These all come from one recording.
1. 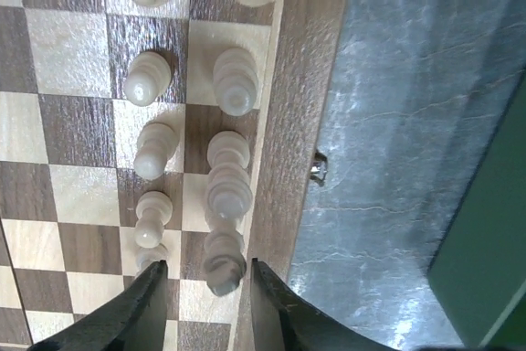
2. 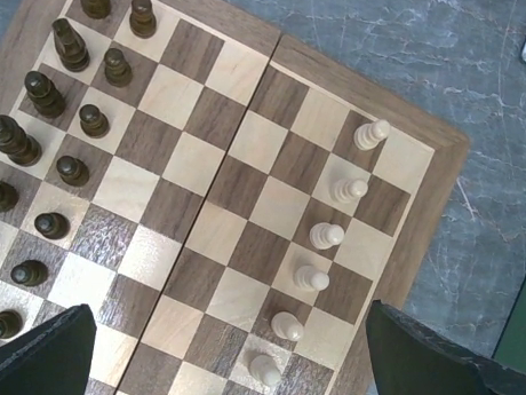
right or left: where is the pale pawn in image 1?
Left.
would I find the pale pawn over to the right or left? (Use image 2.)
Right.
